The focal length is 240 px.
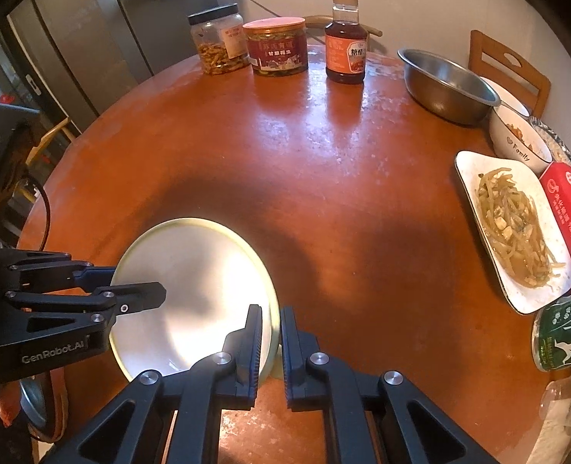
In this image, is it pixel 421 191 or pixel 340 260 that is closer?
pixel 340 260

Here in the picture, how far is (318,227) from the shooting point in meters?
0.19

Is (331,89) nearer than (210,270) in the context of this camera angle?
No

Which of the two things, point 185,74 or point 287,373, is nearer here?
point 287,373

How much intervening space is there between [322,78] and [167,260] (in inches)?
13.54

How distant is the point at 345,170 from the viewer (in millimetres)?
214

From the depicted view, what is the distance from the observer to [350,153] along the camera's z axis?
0.23 metres

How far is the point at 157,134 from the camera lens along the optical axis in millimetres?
284

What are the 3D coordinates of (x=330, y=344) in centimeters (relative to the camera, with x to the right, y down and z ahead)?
(3.0, 7.4, 14.3)

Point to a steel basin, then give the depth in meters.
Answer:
(446,88), 0.202 meters

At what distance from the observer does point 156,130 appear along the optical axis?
29.1 cm

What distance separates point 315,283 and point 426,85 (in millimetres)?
291

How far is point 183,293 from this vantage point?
0.14 m

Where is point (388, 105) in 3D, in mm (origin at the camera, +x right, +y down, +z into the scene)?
(140, -173, 268)

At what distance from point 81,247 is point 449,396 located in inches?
15.40

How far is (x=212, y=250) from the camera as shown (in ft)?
0.44

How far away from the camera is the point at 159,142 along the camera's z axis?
27.3cm

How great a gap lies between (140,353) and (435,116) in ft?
1.36
